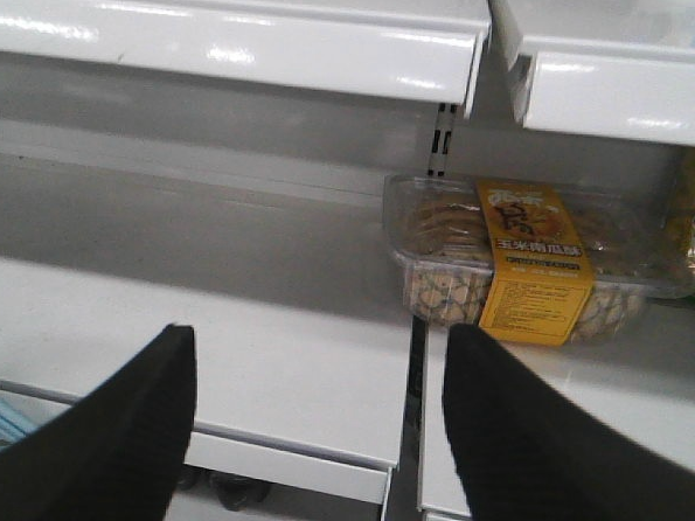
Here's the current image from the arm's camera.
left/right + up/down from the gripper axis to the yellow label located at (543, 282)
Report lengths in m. Move 0.174 meters to the right and 0.134 meters down.
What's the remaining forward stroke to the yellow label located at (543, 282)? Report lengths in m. Approx. 0.299 meters.
